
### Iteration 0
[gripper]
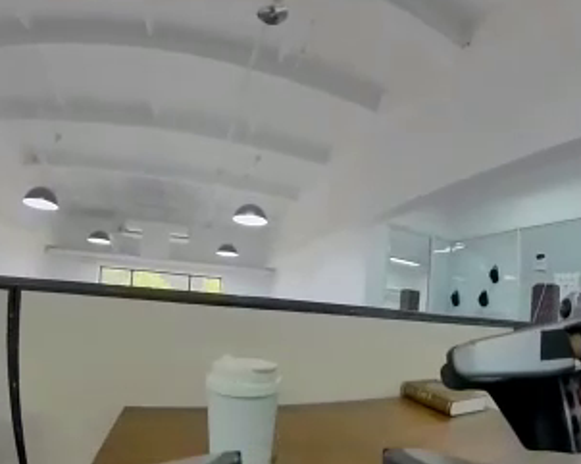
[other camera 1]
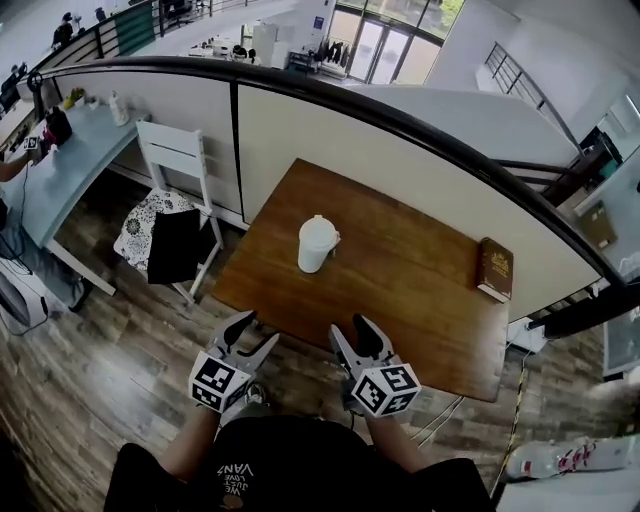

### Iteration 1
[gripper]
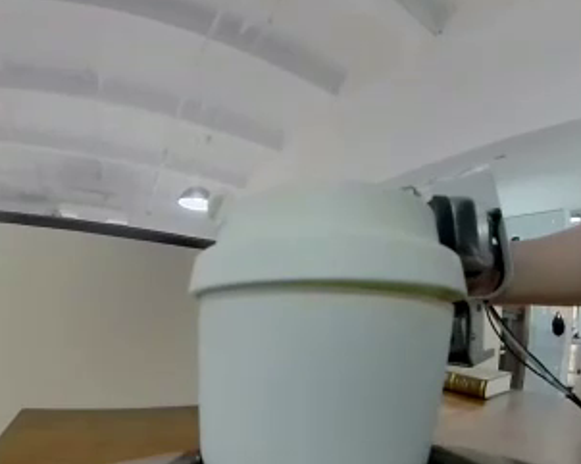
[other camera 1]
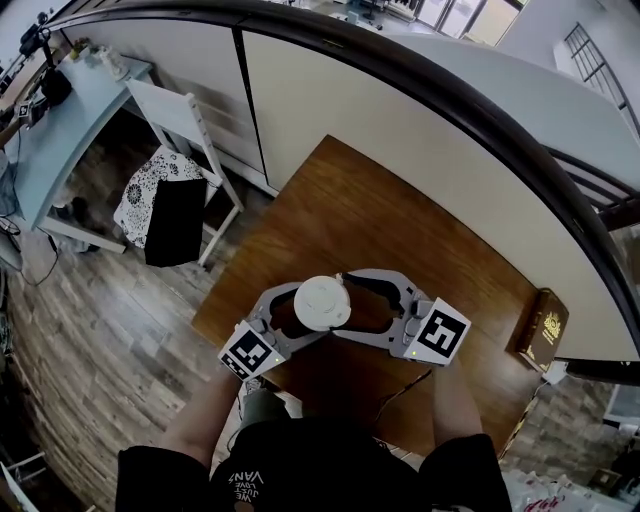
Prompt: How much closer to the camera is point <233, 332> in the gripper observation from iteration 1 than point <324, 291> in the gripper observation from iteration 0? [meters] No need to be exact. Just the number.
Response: 4.8

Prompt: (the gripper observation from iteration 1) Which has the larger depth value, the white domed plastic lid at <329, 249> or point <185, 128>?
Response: point <185, 128>

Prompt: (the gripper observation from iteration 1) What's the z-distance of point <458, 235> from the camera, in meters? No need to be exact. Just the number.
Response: 0.1

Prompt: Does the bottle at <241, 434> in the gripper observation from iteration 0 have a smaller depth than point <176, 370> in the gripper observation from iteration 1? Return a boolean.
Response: True

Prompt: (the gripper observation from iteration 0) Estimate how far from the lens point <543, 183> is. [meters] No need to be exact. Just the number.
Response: 2.3

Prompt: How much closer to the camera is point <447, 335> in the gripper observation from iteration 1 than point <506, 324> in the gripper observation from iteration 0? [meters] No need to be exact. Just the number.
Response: 1.0

